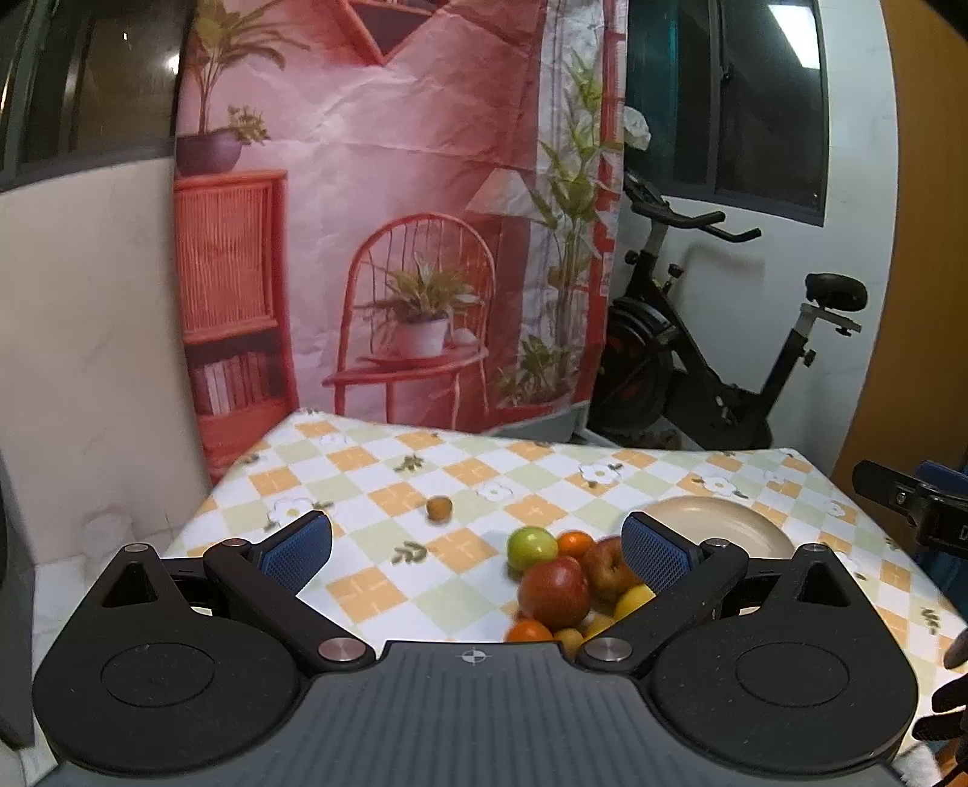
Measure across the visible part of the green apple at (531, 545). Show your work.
Real span ~ 4.9 cm
Opposite edges: (506, 561), (551, 534)
Span in the image = sqrt((551 - 506)**2 + (561 - 534)**2) = 52 px
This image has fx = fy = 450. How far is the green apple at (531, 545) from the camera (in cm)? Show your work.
Depth = focal length * real span / span in the image = 450 * 4.9 / 52 = 42.4 cm
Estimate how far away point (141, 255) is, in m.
0.79
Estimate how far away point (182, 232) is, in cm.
62.4
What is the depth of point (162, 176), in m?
0.75
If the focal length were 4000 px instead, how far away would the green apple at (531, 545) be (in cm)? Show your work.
Depth = focal length * real span / span in the image = 4000 * 4.9 / 52 = 376.9 cm
